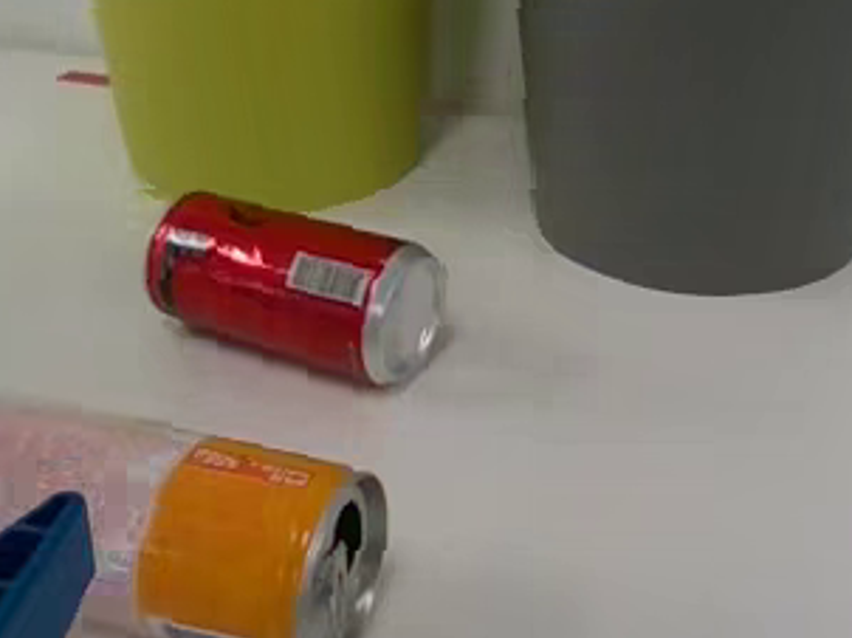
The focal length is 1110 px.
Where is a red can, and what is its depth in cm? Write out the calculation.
Position in the image: (359, 306)
Endpoints: (147, 250), (442, 327)
Apparent size = √((442 - 147)² + (327 - 250)²) = 305 px
Real size ≈ 11.5 cm
Distance from the camera = focal length · real size / apparent size = 1110 · 11.5 / 305 = 41.9 cm
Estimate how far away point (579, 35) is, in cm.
44.8
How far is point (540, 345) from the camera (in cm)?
43.4
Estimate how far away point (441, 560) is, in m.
0.325
